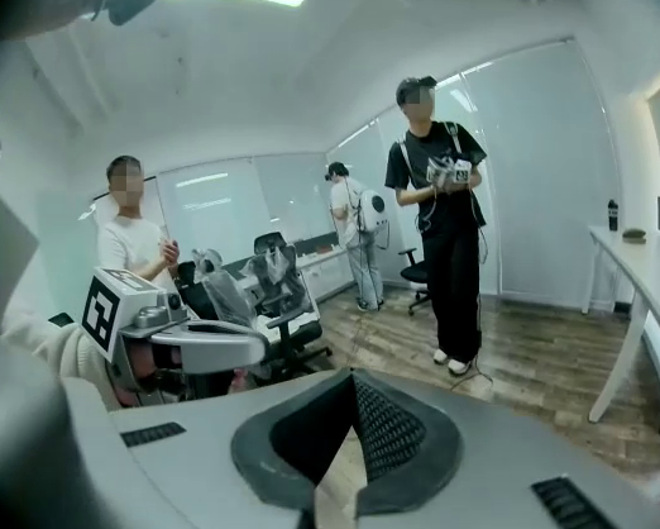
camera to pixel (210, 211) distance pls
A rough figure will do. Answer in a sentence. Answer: From the lens, pixel (210, 211) is about 86 in away.
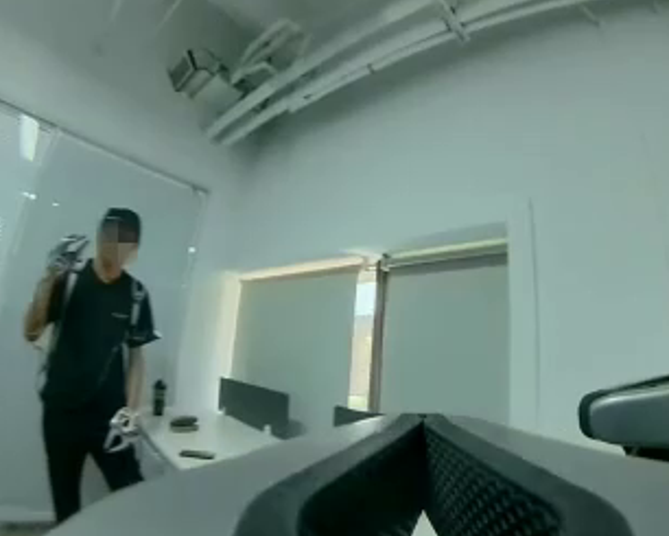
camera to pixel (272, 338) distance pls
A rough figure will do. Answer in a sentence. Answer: From the lens, pixel (272, 338) is about 90 in away.
